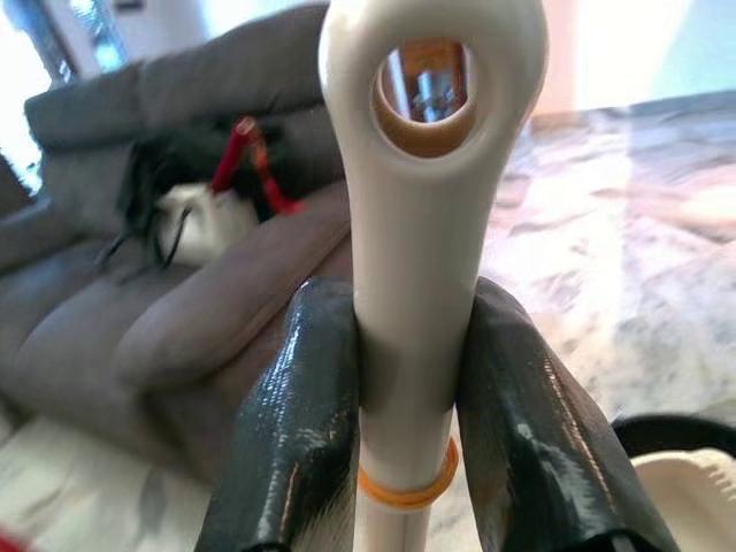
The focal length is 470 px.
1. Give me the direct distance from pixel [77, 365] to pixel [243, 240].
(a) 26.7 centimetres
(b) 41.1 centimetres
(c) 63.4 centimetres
b
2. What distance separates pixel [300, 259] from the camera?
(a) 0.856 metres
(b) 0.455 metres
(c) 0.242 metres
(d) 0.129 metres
a
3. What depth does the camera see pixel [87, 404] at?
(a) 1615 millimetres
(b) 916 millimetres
b
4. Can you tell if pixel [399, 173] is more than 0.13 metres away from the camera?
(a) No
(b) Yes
a
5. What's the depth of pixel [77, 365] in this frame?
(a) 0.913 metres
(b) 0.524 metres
a
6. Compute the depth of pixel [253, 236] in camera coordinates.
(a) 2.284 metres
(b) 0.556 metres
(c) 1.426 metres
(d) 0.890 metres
d
